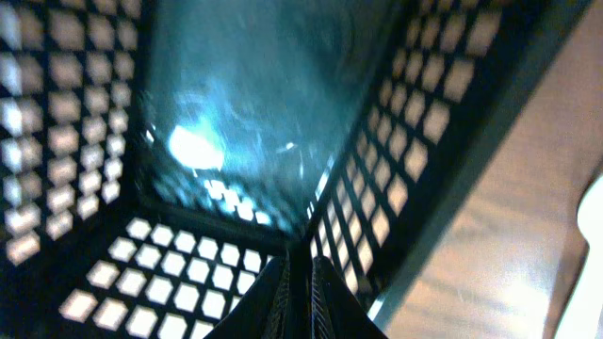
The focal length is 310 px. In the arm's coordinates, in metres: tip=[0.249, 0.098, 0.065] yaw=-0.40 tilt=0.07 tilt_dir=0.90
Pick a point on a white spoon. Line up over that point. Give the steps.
White spoon: pixel (578, 324)
Going straight down, the gripper lands at: (296, 182)
Gap right in the image ≈ 0.188 m
Gap up in the image ≈ -0.102 m
Image right, in the arm's axes = (cos(yaw), sin(yaw)) = (cos(-0.40), sin(-0.40)) = (0.921, -0.389)
Image up, in the arm's axes = (-sin(yaw), cos(yaw)) = (0.389, 0.921)
Move = gap right · image right + gap up · image up = 0.188 · (0.921, -0.389) + (-0.102) · (0.389, 0.921) = (0.133, -0.167) m
New position = tip + move = (0.249, 0.098) + (0.133, -0.167) = (0.382, -0.069) m
Length of the move = √(0.133² + (-0.167)²) = 0.213 m
Lined up to begin with (within 0.02 m)? 0.213 ≥ 0.02, so no
